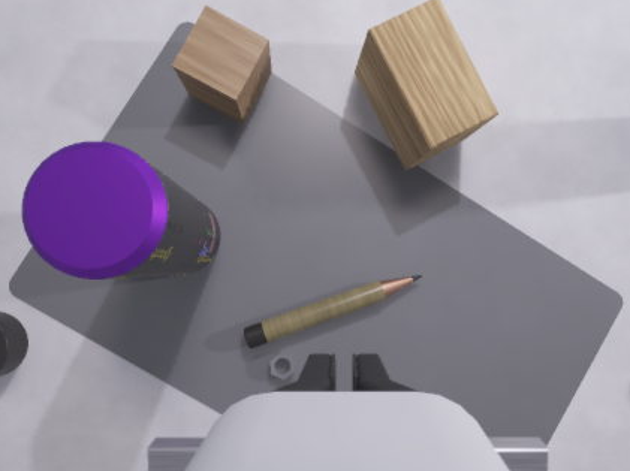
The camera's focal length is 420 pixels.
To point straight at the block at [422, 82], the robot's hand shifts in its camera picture up.
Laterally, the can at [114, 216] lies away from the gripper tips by 8.6 cm left.
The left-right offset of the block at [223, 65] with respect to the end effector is 7.2 cm left.
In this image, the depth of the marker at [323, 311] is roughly 28.3 cm.
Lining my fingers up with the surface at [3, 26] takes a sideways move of 22.8 cm left.
